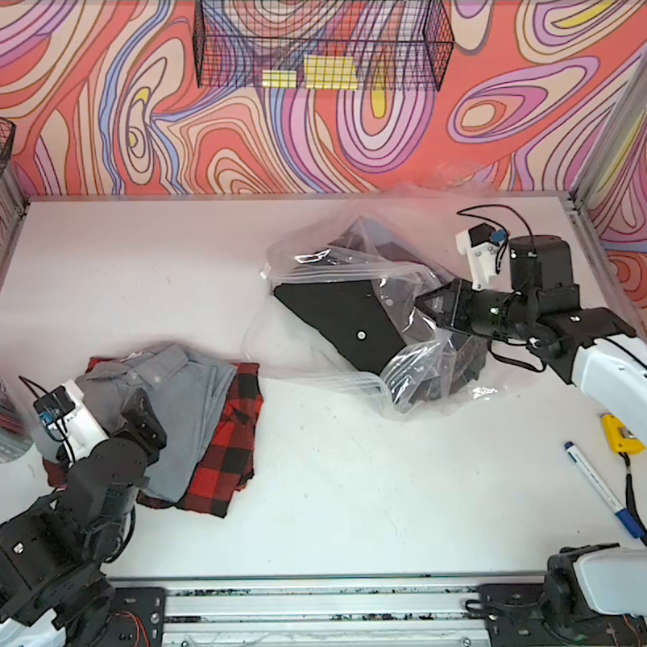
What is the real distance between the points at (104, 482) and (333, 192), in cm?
84.3
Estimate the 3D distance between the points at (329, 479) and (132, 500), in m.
0.370
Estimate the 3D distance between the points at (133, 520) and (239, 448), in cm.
20.4
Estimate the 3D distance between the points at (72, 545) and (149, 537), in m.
0.294
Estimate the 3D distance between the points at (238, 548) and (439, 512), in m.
0.292
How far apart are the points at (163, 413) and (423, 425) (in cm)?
39.9
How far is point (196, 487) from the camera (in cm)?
82.3
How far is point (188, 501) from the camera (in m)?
0.820
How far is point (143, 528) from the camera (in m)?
0.842
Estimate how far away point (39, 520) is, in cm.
58.7
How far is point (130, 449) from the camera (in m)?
0.598
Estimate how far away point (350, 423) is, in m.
0.921
